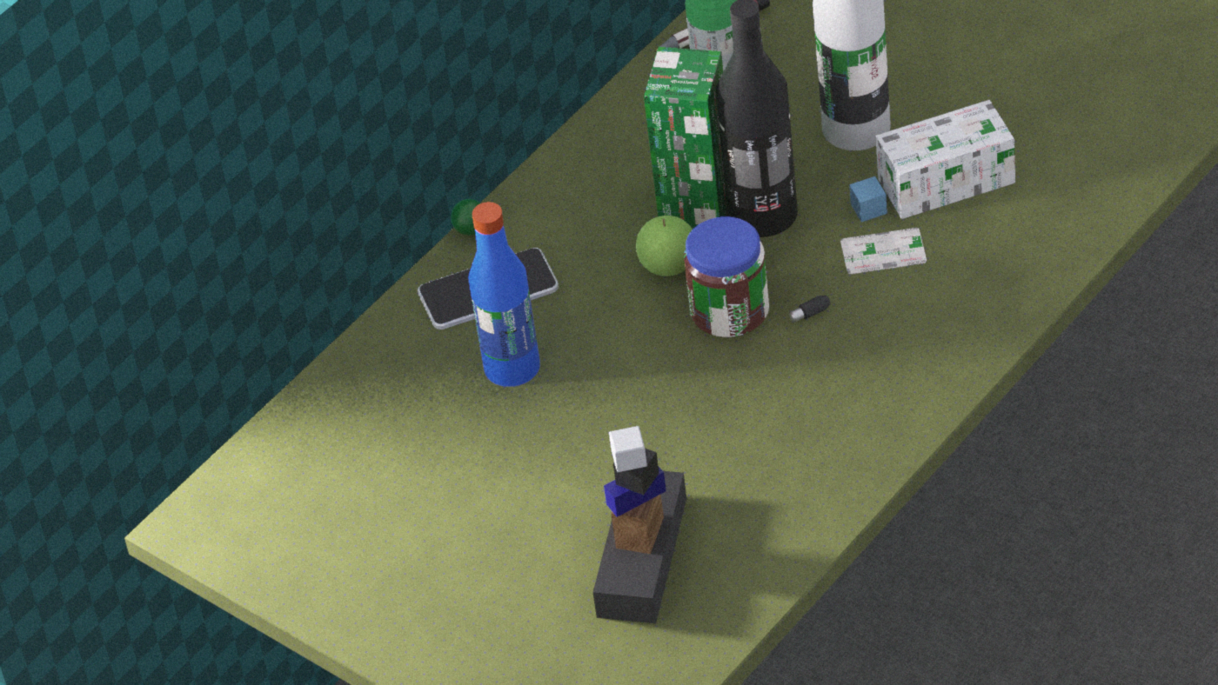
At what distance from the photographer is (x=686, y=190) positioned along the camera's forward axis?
14.075 ft

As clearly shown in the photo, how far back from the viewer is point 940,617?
16.858ft

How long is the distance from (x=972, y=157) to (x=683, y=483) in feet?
1.722

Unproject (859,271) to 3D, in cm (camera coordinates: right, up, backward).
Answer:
(26.8, 7.6, -426.6)

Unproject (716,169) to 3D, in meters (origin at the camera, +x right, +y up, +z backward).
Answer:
(0.115, 0.185, -4.268)

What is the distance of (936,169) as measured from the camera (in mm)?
4279

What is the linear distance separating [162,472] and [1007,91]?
107.7 cm

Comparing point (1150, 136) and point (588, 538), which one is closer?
point (588, 538)

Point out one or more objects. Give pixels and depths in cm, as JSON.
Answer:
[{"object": "cube", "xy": [628, 448], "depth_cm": 387.6}, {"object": "card", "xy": [883, 250], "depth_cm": 428.3}]

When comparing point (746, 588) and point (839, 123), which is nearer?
point (746, 588)

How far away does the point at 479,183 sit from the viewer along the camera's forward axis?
4936 millimetres

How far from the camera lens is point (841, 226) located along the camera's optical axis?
14.159ft

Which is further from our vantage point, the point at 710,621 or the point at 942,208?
the point at 942,208

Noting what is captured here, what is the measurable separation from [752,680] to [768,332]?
985 millimetres

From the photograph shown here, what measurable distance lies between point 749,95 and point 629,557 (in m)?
0.531

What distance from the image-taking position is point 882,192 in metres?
4.302

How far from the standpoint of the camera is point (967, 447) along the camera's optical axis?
209.96 inches

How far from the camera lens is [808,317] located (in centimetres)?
422.1
